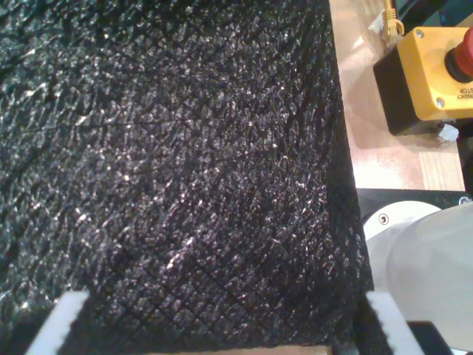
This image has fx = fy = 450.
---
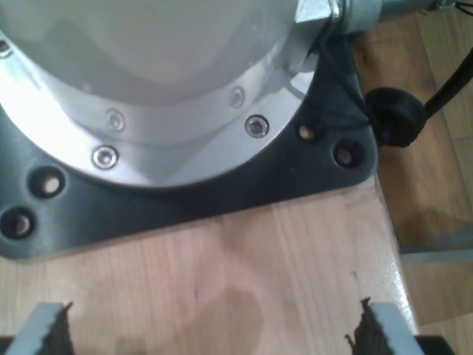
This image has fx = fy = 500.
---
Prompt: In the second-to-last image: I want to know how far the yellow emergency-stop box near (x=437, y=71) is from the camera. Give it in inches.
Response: Depth: 13.5 inches.

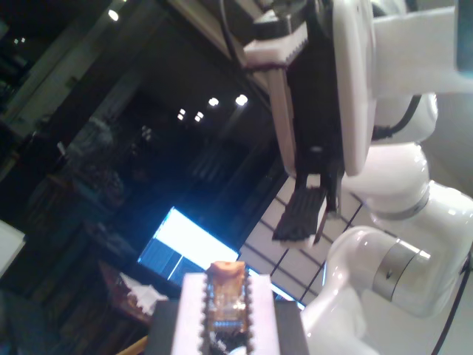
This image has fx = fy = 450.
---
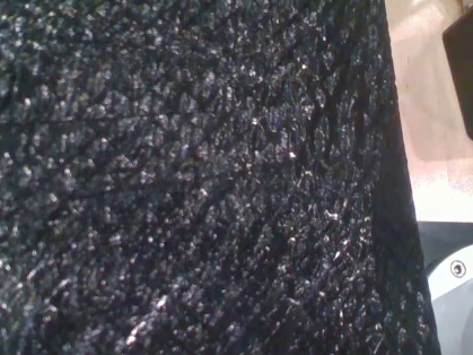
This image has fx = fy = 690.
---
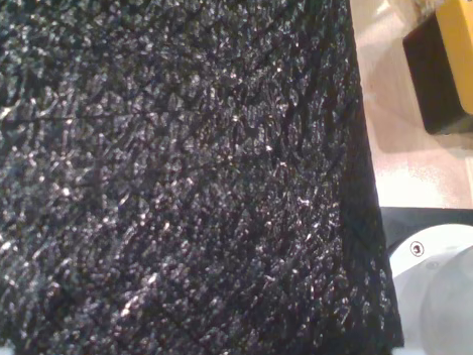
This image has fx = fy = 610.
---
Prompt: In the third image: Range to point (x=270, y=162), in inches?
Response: 121.0 inches.

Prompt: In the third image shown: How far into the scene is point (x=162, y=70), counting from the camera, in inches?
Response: I'd say 110.6 inches.

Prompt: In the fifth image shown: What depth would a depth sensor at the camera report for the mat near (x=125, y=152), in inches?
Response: I'd say 8.9 inches.

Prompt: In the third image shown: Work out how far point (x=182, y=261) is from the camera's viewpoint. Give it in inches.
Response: Looks like 87.7 inches.

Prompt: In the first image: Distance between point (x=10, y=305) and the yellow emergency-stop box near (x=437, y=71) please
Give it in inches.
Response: About 12.5 inches, straight-line.

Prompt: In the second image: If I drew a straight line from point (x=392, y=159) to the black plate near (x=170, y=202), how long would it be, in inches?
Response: I get 36.3 inches.

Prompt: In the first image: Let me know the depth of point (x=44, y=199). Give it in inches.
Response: It's roughly 8.0 inches from the lens.

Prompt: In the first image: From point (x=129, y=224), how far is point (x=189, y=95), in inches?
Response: ~3.1 inches

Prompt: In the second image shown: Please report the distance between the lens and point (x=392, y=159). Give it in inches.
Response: I'd estimate 40.3 inches.

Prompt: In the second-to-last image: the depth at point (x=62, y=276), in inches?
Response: The depth is 8.1 inches.

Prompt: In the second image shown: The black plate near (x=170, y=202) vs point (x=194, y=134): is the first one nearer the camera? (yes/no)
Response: no

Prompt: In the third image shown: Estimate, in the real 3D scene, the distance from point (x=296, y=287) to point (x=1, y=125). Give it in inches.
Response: 81.6 inches

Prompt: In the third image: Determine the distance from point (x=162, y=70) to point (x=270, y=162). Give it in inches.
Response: They're about 36.6 inches apart.

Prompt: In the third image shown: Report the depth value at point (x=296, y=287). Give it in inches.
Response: Approximately 120.2 inches.

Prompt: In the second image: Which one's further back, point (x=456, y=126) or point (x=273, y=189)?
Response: Point (x=456, y=126) is the more distant one.

